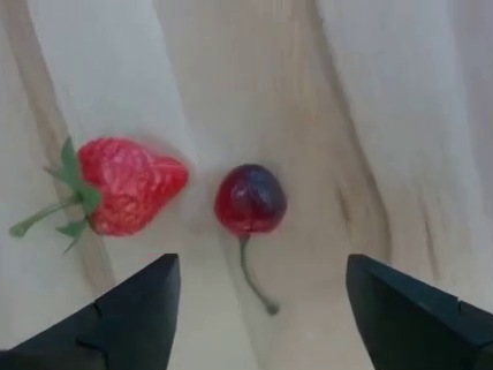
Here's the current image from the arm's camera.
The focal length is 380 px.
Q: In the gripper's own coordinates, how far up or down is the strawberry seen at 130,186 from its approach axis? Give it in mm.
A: 22 millimeters up
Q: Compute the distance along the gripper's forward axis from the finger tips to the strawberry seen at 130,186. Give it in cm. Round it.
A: 1 centimeter
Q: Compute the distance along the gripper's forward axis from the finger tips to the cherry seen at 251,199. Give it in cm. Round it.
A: 1 centimeter
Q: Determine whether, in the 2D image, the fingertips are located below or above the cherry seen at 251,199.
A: below
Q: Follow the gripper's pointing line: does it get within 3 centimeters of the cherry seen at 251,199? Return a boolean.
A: true
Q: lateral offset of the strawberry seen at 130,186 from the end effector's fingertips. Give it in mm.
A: 42 millimeters left
